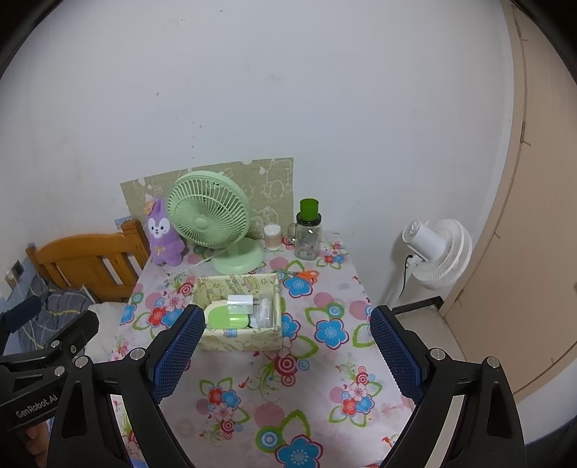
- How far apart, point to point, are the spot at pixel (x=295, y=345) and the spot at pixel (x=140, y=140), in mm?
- 720 mm.
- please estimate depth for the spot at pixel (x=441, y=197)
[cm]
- 77.0 cm.
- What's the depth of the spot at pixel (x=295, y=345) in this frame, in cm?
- 46.1 cm.
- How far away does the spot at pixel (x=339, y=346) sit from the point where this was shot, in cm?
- 45.2 cm.
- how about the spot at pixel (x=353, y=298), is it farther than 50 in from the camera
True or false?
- False.
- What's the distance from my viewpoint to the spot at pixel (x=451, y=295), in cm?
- 113.0 cm.
